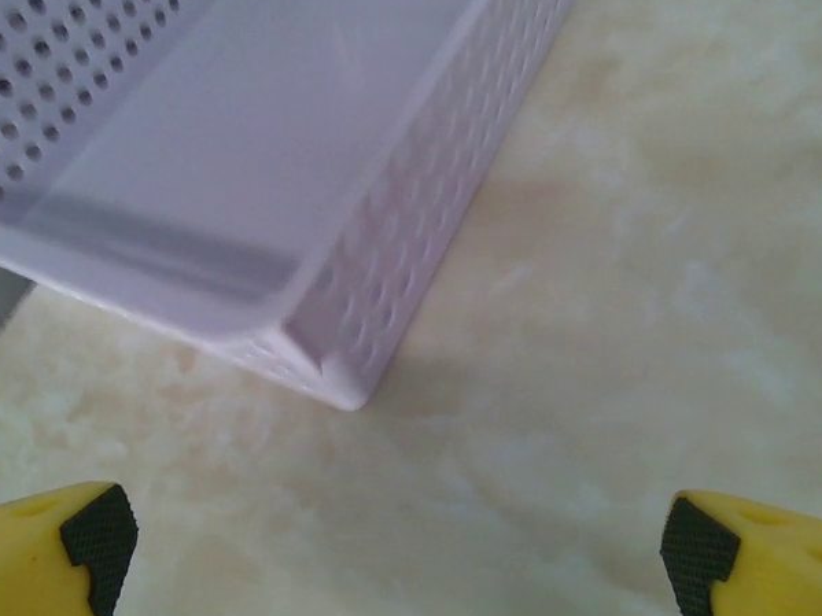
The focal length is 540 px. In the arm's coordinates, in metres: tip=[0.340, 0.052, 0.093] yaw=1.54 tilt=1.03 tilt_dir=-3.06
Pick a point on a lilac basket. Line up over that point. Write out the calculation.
Lilac basket: pixel (332, 354)
Going straight down, the gripper lands at: (446, 573)
Gap right in the image ≈ -0.025 m
Gap up in the image ≈ 0.050 m
Image right, in the arm's axes = (cos(yaw), sin(yaw)) = (cos(1.54), sin(1.54)) = (0.031, 1.000)
Image up, in the arm's axes = (-sin(yaw), cos(yaw)) = (-1.000, 0.031)
Move = gap right × image right + gap up × image up = -0.025 × (0.031, 1.000) + 0.050 × (-1.000, 0.031) = (-0.051, -0.023) m
Target = tip + move = (0.340, 0.052) + (-0.051, -0.023) = (0.289, 0.029) m
Distance to move = √((-0.051)² + (-0.023)²) = 0.056 m
Lined up before the move (within 0.02 m)? 0.056 ≥ 0.02, so no
